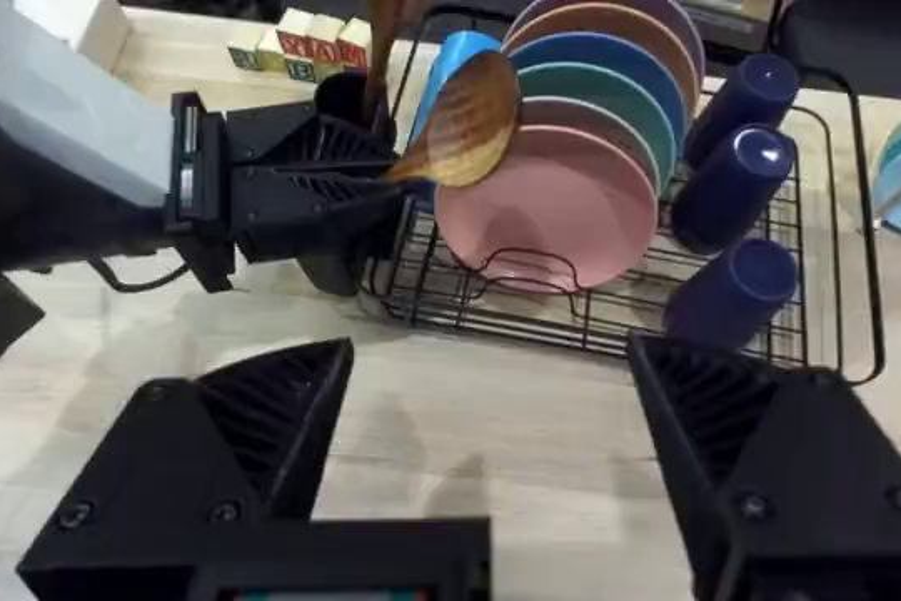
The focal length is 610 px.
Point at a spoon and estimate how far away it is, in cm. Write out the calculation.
Position in the image: (459, 122)
Edge pixels: (435, 181), (510, 64)
Apparent size = √((510 - 435)² + (181 - 64)²) = 139 px
True size ≈ 7.3 cm
Depth = focal length × true size / apparent size = 610 × 7.3 / 139 = 32.0 cm
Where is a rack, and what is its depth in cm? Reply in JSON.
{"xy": [609, 318], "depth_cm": 54.8}
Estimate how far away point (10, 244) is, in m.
0.313
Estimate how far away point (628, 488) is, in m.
0.489
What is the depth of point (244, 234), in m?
0.324
